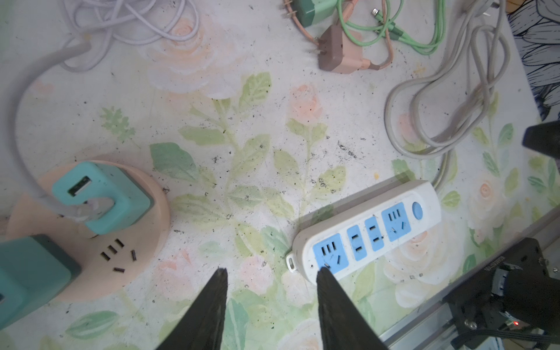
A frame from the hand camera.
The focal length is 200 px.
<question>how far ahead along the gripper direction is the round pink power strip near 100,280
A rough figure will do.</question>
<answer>4 cm along the approach axis.</answer>
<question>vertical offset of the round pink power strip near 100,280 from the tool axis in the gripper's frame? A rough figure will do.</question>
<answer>Move 5 cm down.</answer>
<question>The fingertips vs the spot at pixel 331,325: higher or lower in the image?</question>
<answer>The fingertips are higher in the image.</answer>
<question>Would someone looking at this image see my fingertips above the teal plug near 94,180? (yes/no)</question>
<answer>No.</answer>
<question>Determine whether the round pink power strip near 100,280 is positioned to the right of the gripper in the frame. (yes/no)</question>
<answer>No.</answer>
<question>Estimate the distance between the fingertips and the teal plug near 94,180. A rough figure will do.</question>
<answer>Roughly 12 cm.</answer>
